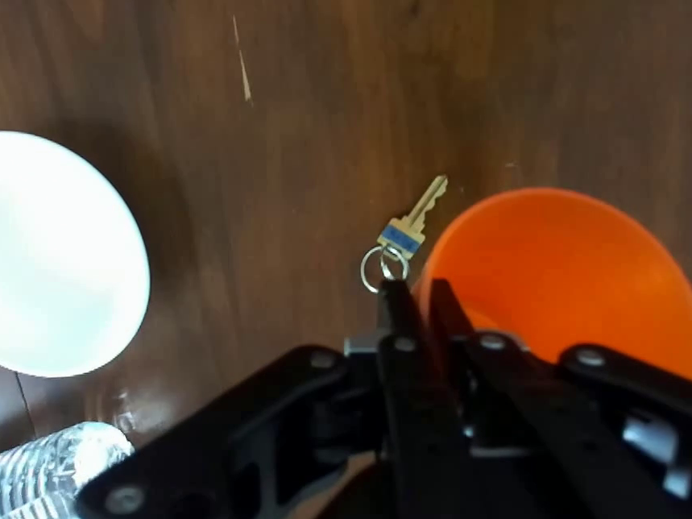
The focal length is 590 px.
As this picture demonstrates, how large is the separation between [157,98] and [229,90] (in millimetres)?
39

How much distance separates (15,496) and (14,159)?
0.616ft

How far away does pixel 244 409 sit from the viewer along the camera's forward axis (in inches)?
4.09

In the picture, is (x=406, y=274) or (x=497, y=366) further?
(x=406, y=274)

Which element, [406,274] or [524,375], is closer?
[524,375]

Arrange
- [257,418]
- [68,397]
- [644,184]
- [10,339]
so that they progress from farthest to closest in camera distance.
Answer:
[68,397], [10,339], [644,184], [257,418]

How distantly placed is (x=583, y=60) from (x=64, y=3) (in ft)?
0.84

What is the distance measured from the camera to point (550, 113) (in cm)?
28.9

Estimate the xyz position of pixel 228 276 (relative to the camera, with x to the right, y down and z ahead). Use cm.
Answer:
(-6.7, 0.9, 33.4)

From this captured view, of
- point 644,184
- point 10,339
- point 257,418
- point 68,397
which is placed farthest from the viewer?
point 68,397

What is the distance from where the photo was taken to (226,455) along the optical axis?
3.64 inches

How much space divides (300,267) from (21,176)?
0.16 metres

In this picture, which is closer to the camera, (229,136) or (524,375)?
(524,375)

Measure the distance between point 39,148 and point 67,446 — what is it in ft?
0.55

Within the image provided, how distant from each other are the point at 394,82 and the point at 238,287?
0.14m

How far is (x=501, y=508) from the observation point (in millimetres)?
85

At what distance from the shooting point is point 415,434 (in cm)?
9.2

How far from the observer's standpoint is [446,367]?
138mm

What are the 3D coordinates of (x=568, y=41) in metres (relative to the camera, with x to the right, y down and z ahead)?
(0.102, -0.100, 0.278)

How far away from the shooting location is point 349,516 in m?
0.09

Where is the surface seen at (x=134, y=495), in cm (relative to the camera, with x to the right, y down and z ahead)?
(-3.0, 3.4, 8.4)

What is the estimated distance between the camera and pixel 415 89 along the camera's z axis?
291 millimetres

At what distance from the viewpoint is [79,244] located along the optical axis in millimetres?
328
